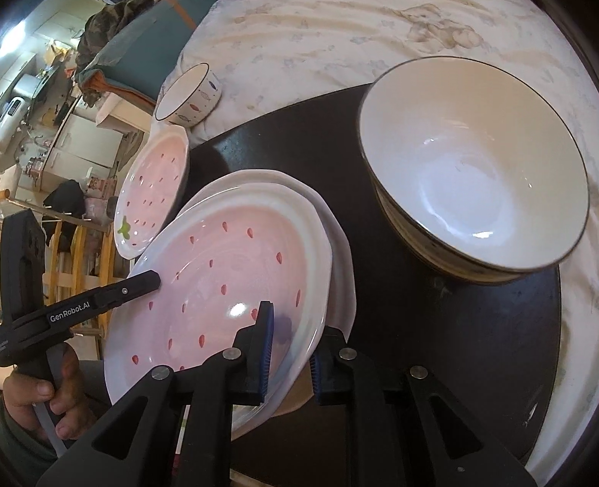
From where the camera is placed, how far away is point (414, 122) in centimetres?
9.7

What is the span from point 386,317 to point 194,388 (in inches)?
4.89

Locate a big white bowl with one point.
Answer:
[473, 167]

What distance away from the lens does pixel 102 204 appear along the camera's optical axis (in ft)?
5.06

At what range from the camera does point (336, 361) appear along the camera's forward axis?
0.08 metres

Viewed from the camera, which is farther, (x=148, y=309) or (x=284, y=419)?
(x=148, y=309)

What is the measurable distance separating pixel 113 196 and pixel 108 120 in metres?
0.89

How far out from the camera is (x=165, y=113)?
0.909 feet

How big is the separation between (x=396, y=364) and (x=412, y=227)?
110mm

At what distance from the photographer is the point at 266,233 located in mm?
152

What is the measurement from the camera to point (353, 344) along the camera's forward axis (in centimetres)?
14.9

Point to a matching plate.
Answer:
(341, 262)

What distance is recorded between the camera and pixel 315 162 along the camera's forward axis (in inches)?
7.60

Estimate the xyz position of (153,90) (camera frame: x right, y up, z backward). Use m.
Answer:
(-0.327, 0.356, -0.376)

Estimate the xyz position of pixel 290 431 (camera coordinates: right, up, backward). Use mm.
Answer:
(-5, -156, -150)

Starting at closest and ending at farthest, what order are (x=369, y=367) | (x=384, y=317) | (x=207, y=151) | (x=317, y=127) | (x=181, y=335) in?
(x=369, y=367) → (x=384, y=317) → (x=181, y=335) → (x=317, y=127) → (x=207, y=151)

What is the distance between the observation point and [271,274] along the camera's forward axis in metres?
0.14

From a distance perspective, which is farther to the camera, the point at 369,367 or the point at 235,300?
the point at 235,300

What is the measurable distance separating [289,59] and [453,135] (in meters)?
0.26
